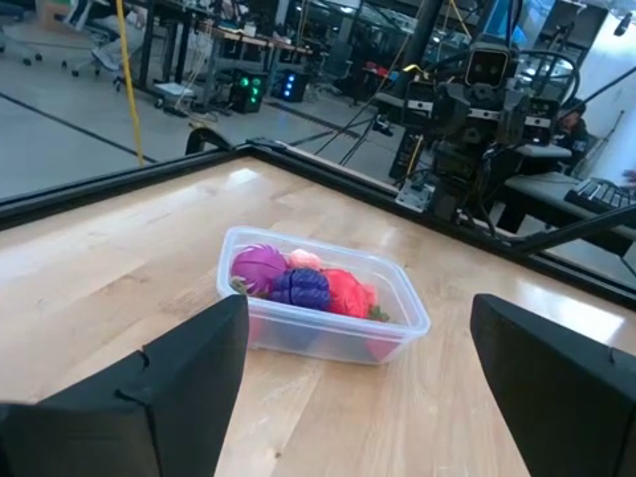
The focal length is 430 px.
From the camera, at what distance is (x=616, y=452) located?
2.37 inches

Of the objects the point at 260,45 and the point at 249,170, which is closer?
the point at 249,170

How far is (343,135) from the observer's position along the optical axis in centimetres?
406.9

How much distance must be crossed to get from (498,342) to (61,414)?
0.267 feet

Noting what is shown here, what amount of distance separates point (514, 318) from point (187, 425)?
2.60 inches

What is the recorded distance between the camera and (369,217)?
26.63 inches

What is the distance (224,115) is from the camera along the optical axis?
396.5cm

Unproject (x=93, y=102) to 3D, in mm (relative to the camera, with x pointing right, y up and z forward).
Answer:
(-1805, 1093, 3467)

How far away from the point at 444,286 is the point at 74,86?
4.131 m

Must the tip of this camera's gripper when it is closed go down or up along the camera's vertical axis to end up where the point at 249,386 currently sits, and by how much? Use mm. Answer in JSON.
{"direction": "down", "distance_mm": 84}

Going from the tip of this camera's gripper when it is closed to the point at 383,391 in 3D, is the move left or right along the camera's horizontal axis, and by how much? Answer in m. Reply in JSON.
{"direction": "right", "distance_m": 0.040}

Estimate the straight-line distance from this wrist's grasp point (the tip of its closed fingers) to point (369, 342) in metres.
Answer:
0.237

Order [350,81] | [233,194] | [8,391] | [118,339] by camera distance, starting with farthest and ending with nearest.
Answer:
[350,81] > [233,194] > [118,339] > [8,391]

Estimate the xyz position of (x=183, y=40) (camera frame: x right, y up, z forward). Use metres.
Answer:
(-1.206, 1.781, 3.869)

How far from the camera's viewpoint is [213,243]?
46.7 cm

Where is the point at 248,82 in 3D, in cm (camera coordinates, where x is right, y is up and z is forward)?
(-66.7, 149.9, 414.6)

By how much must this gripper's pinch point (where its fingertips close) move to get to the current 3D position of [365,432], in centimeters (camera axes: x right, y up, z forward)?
(2.1, -11.4, 18.5)

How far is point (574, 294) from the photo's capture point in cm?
64.1

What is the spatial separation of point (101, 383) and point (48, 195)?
0.433 metres

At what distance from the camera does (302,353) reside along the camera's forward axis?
345mm

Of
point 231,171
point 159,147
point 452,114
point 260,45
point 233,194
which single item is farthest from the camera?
point 260,45

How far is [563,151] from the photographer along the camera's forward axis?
127.7 cm

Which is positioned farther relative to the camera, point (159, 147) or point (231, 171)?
point (159, 147)

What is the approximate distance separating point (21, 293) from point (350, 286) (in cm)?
25.5

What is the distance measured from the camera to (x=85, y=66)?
157.78 inches

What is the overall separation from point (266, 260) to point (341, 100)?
4.402 meters

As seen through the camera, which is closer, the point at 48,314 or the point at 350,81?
the point at 48,314
